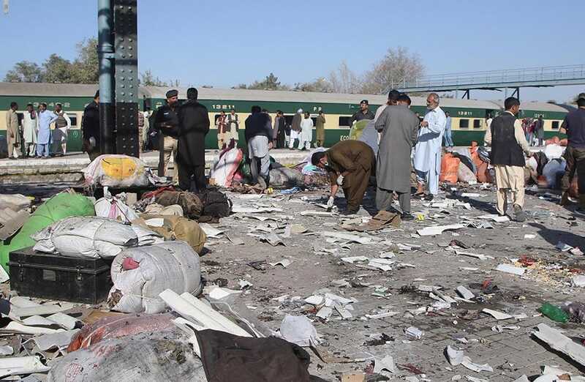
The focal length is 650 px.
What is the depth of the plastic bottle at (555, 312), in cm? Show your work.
Opposite edges: (538, 308), (569, 319)
Actual size ~ 27.6 cm
Apparent size = sqrt((569 - 538)**2 + (319 - 308)**2) = 33 px
Distance = focal length * actual size / apparent size = 650 * 27.6 / 33 = 543.6 cm
